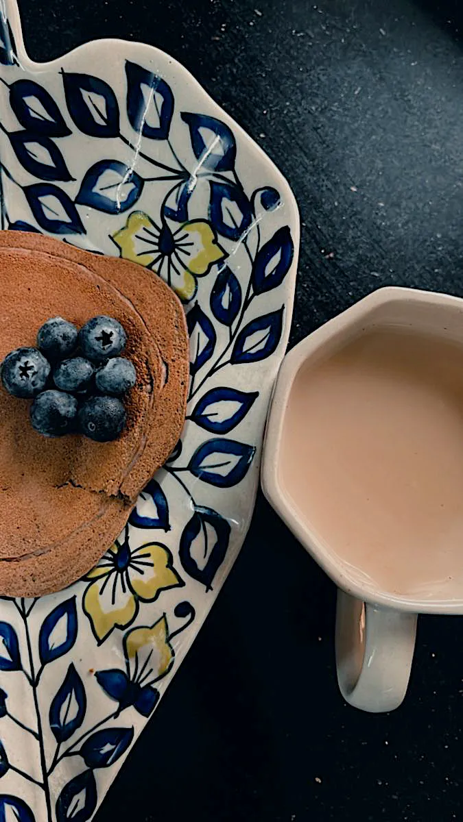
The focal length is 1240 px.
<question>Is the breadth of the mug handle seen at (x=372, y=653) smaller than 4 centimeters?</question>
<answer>Yes.</answer>
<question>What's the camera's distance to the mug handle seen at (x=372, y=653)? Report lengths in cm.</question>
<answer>35 centimeters.</answer>
